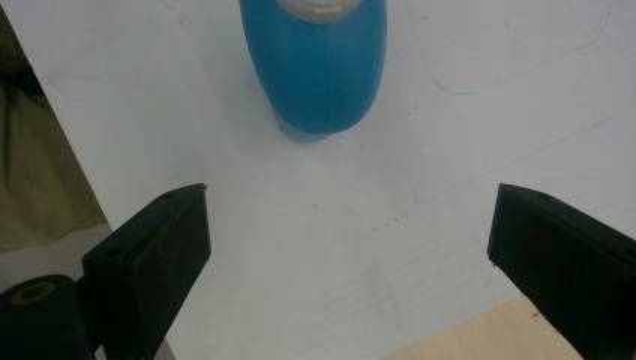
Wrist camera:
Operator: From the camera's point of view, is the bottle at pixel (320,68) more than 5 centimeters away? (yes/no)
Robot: Yes.
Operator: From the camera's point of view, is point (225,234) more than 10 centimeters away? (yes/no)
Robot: Yes.
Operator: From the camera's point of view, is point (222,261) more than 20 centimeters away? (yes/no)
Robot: Yes.
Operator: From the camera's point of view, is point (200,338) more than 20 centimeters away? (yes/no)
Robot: Yes.
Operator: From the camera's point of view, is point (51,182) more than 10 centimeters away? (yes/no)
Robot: Yes.
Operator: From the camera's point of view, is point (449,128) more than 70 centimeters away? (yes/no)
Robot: No.
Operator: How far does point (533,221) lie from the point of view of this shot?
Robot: Its depth is about 8.0 centimeters.
